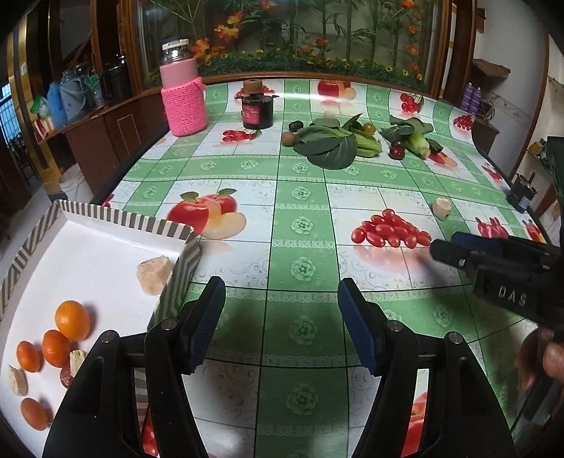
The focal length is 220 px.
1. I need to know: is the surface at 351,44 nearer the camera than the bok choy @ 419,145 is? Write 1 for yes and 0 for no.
0
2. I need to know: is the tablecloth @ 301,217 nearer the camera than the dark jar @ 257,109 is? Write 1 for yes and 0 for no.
1
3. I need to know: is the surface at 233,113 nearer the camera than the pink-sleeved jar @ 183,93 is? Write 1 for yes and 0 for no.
0
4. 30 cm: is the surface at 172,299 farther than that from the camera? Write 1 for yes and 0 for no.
0
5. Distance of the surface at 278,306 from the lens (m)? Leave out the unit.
0.160
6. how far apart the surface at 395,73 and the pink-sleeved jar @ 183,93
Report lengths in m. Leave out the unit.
1.271
